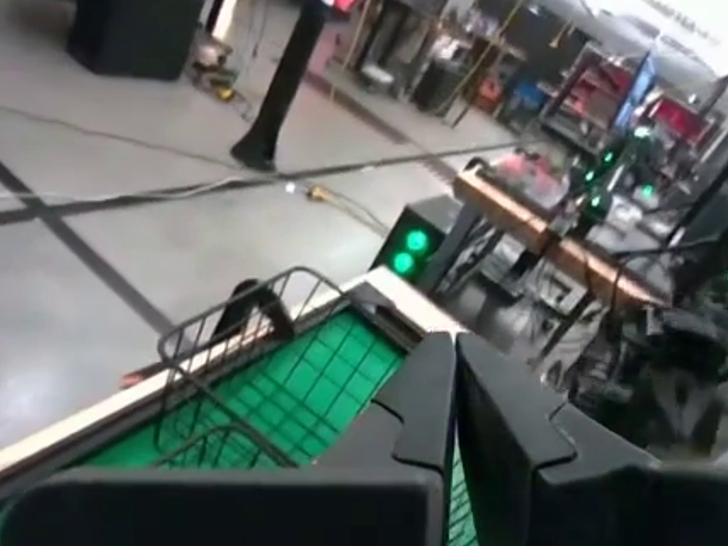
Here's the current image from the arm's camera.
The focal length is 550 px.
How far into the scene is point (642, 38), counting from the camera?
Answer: About 457.4 cm from the camera.
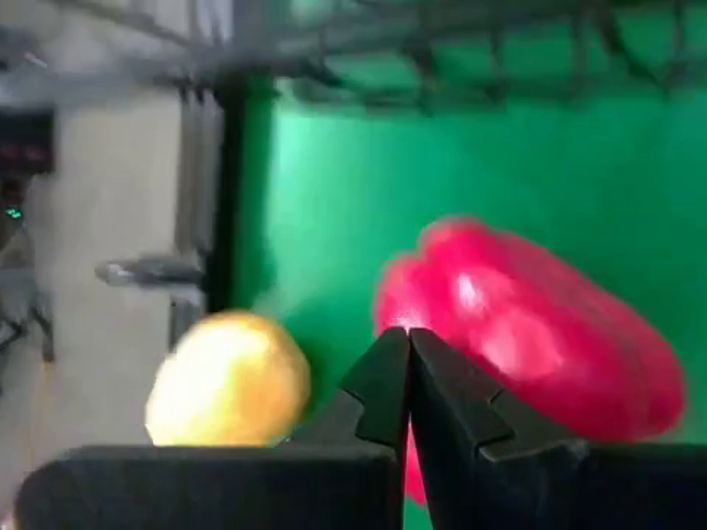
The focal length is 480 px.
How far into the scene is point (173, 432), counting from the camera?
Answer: About 19.7 cm from the camera.
